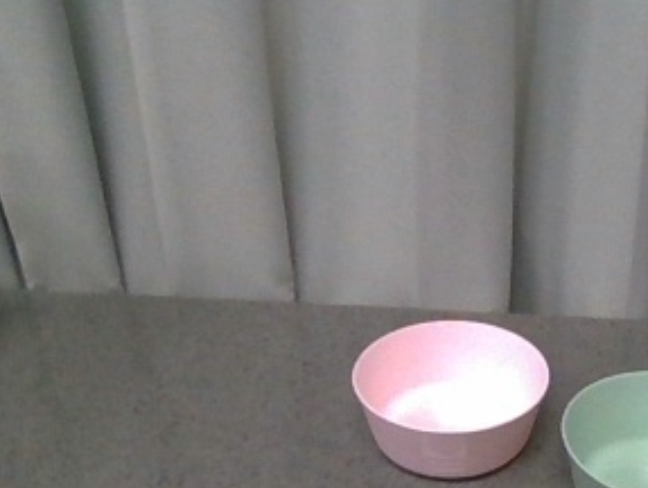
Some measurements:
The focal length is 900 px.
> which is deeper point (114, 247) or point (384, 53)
point (114, 247)
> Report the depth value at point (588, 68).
604mm
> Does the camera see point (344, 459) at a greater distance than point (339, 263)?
no
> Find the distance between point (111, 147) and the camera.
720mm
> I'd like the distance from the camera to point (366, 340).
665mm
